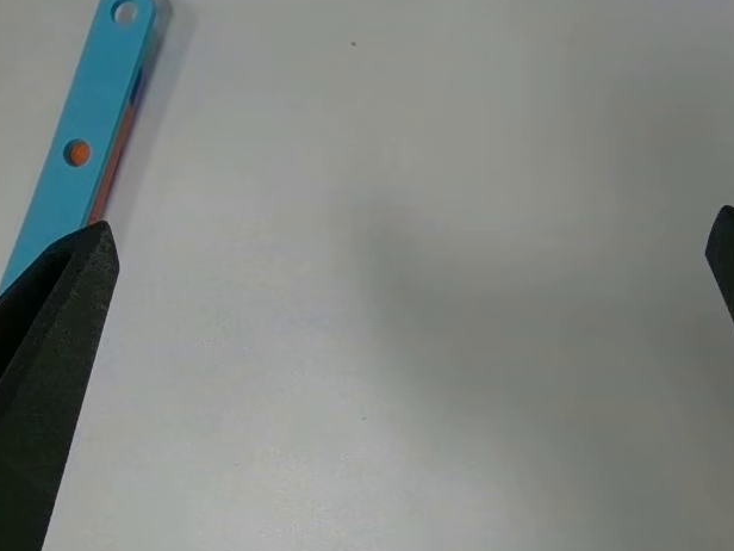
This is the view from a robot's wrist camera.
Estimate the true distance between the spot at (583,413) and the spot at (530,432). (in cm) Somewhere around 1.7cm.
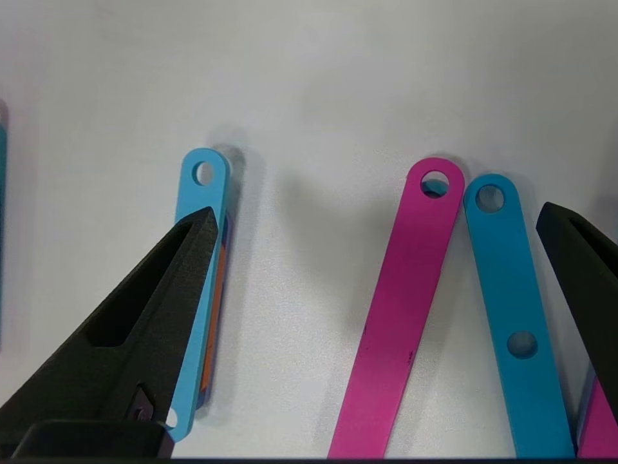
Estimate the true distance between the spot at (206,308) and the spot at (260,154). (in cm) Somewhere around 6.4cm.
